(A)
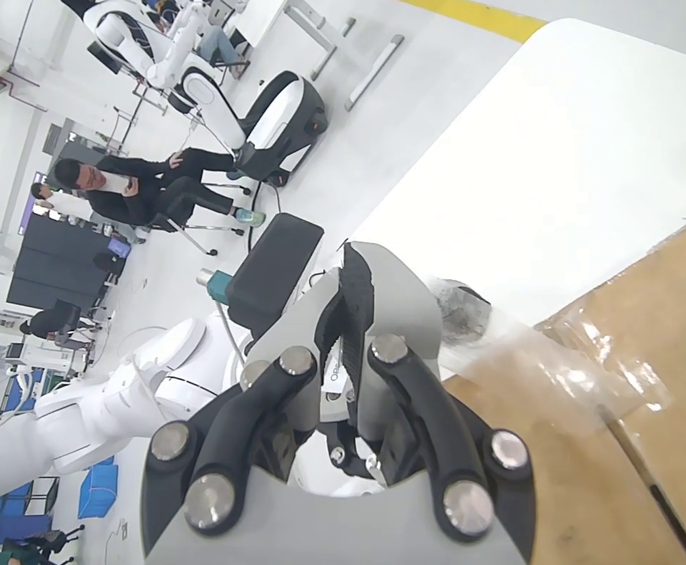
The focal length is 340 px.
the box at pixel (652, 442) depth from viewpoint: 0.19 m
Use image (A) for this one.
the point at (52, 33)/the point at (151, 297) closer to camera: the point at (151, 297)
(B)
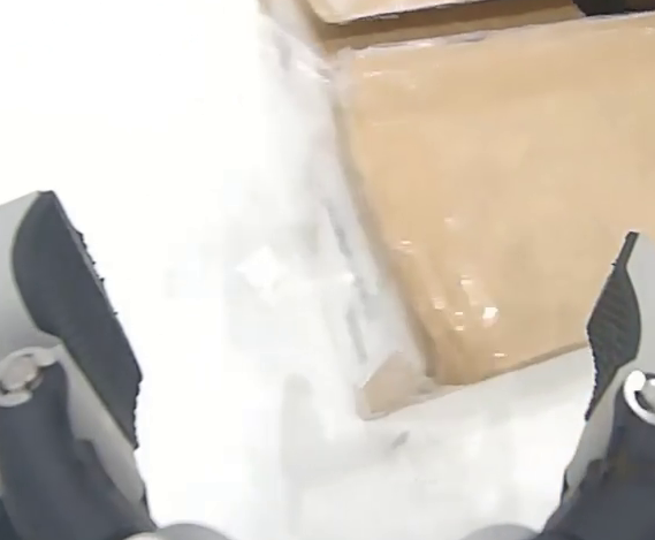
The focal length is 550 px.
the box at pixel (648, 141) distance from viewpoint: 0.19 m
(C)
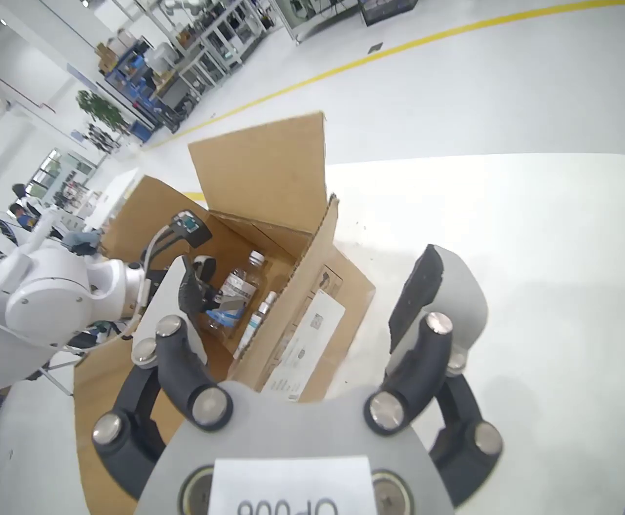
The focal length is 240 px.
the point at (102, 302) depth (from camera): 0.27 m
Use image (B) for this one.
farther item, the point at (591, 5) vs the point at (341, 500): the point at (341, 500)
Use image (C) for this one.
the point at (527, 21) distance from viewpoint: 1.26 m
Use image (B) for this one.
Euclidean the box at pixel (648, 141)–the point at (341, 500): 0.23 m
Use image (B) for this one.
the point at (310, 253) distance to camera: 0.34 m
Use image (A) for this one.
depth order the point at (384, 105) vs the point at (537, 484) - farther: the point at (384, 105)
